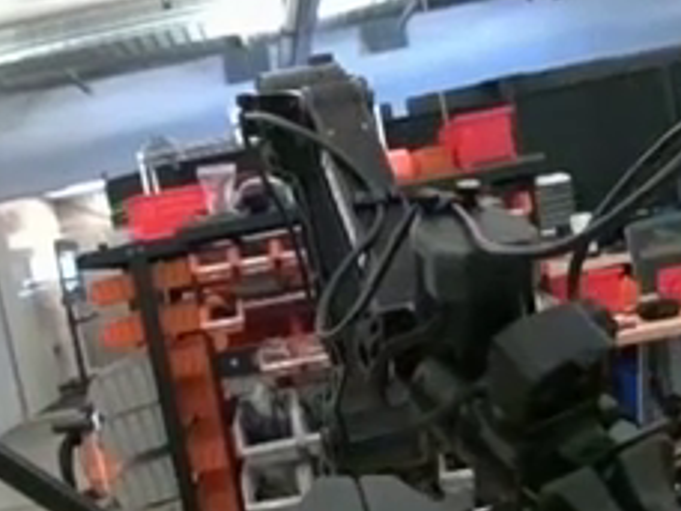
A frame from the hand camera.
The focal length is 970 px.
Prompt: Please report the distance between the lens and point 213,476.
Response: Maybe 2.488 meters.

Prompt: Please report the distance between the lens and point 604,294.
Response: Maybe 2.664 meters.

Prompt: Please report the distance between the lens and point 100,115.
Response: Maybe 4.982 meters.

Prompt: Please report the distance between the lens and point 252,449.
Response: Maybe 2.397 meters.

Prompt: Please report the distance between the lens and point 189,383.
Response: Maybe 2.536 meters.

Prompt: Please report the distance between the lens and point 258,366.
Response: Maybe 2.475 meters.

